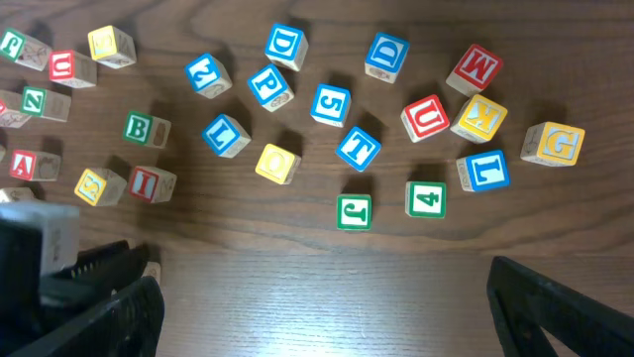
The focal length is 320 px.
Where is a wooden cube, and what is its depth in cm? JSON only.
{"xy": [111, 43], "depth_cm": 32.6}
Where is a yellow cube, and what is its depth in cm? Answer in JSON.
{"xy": [482, 113], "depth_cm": 27.0}
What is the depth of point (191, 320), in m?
0.341
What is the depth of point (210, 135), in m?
0.308
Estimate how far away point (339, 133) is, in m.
0.319
